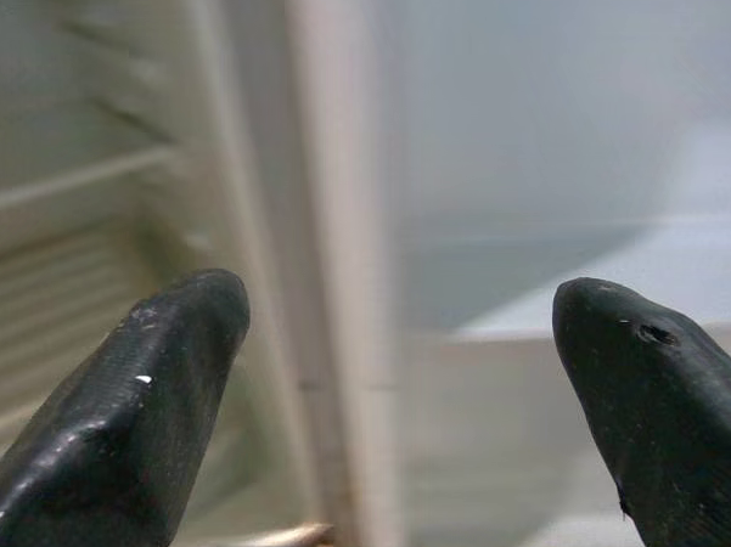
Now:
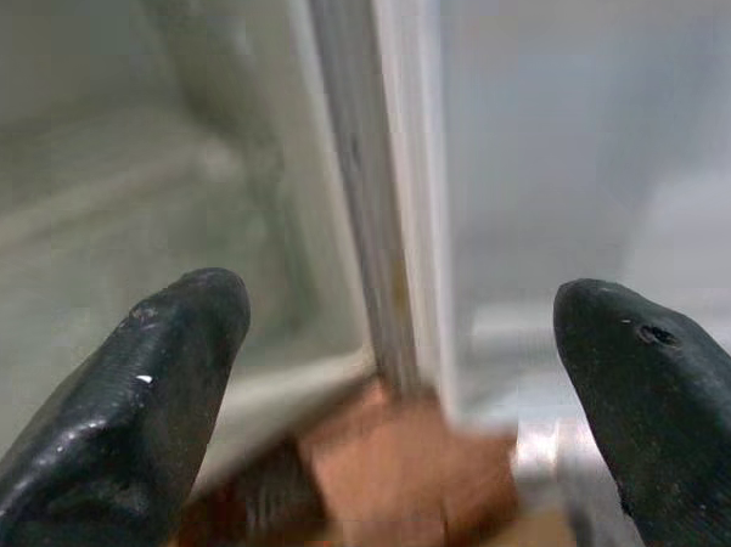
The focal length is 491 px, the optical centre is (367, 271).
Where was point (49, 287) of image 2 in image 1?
hidden
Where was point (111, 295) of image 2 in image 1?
hidden
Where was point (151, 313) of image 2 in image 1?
on the gripper
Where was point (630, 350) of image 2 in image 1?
on the gripper
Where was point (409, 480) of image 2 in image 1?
out of view
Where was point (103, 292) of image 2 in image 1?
hidden
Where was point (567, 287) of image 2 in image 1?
on the gripper
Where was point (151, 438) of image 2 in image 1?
on the gripper
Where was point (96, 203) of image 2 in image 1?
hidden
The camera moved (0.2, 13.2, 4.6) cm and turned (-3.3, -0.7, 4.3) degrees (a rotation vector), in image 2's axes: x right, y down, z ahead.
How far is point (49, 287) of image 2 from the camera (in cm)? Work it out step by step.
Same point in image 1: hidden, so can't triangulate
Estimated depth ≈ 35.3 cm
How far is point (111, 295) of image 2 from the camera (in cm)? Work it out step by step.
Same point in image 1: hidden, so can't triangulate
Estimated depth ≈ 38.7 cm
